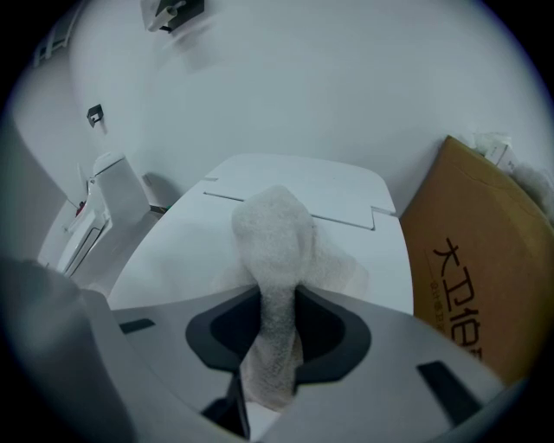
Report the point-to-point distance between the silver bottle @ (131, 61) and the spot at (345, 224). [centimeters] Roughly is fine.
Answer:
not in this picture
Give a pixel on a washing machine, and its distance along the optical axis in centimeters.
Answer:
not visible
What is the depth value of the lid @ (198, 233)? [centimeters] Roughly is fine.
Answer:
about 17 cm
Where in the image do you see the cloth, and how far from the camera (in centimeters)?
Answer:
(272, 251), 10 cm
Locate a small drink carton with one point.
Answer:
not in frame
